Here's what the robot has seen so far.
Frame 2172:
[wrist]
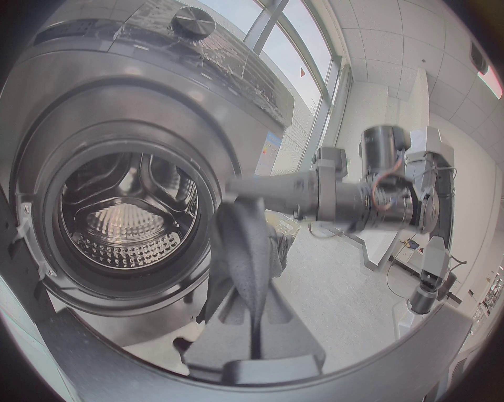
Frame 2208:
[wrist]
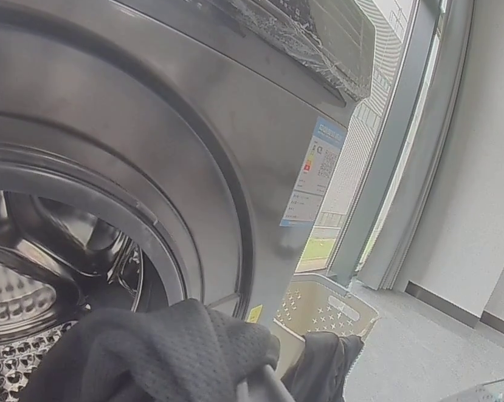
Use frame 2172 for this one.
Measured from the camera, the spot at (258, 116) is 237 mm away.
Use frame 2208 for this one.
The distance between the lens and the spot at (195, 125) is 195 mm.
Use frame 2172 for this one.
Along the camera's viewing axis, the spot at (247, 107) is 213 mm out.
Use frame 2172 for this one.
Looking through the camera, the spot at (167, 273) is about 267 mm away.
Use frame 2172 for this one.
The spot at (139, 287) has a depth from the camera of 212 mm.
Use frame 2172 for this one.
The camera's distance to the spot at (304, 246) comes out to 1347 mm.
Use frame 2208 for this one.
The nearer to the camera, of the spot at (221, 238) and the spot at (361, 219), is the spot at (221, 238).
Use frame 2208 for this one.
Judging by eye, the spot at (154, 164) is 191 mm from the camera.
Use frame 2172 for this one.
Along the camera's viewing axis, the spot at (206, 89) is 152 mm out.
